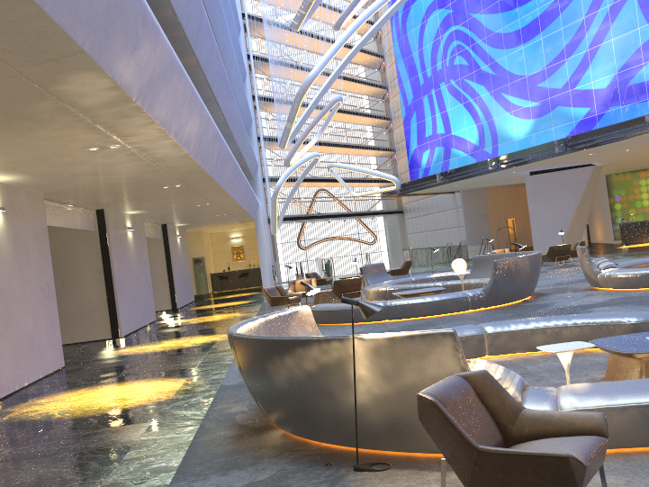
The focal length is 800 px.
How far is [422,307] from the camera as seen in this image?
16.2m

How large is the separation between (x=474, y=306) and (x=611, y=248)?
24135 millimetres

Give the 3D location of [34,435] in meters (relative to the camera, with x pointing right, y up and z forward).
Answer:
(-3.25, -2.15, 8.84)

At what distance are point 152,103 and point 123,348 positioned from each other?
32.2ft

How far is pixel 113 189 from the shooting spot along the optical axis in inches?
656

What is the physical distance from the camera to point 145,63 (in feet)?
27.1

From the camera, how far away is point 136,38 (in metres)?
7.61

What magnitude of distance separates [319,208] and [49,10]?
49.8 m

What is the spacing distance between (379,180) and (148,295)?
39655 millimetres

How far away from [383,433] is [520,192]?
169 feet

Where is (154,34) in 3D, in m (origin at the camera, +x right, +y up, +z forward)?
(-1.76, 2.16, 8.23)

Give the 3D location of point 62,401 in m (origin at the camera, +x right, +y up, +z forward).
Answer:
(-3.69, -2.22, 11.12)

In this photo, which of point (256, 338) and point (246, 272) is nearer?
point (256, 338)

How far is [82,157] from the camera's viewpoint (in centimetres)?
1178

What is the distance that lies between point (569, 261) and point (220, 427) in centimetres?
2496

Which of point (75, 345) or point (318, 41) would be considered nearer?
point (75, 345)

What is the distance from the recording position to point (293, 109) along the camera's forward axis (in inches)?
1186

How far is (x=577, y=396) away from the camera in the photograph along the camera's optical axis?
5.67m

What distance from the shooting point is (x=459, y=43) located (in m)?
40.4

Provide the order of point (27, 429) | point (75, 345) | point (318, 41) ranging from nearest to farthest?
point (27, 429) < point (75, 345) < point (318, 41)

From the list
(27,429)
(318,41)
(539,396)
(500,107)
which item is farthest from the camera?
(318,41)

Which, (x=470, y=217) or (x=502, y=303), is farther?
(x=470, y=217)

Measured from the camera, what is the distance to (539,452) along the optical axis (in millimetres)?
4168
